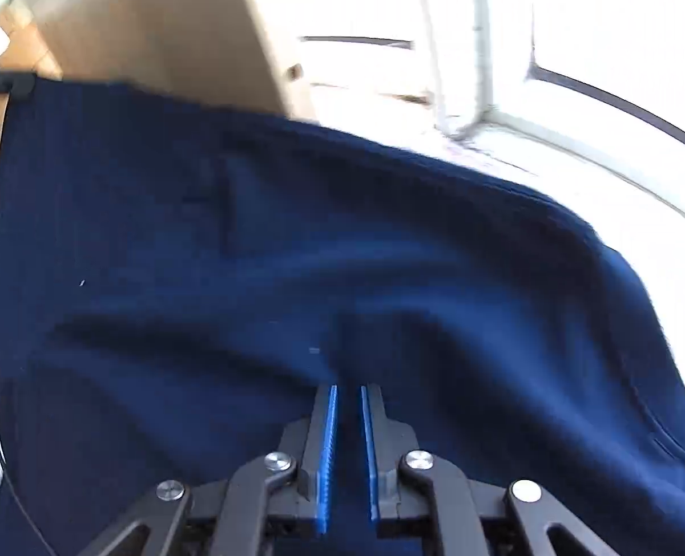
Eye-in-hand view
Estimate depth: pixel [82, 322]. Answer in a sentence.
It's roughly 5.0 in from the lens.
pixel [422, 259] further than 8 in from cam
(Y/N)
N
depth from camera for pixel [63, 337]
Answer in a sentence.
It's roughly 5.0 in from the lens.
Would you say pixel [218, 409] lies more than 1.9 in from where the camera is? (Y/N)
Y
I'm trying to tell which is farther from the camera, pixel [536, 413] or pixel [105, 187]. Answer in a sentence.
Pixel [105, 187], it's more distant.
Let me check the distance from pixel [82, 322] to pixel [105, 187]. Tell me briefly.
About 2.7 in, straight-line.
Tell me the distance between pixel [63, 337] and pixel [92, 315]. Tell me briefly.
About 0.9 in apart.
i need the depth for pixel [92, 315]
Answer in a sentence.
It's about 5.0 in away.
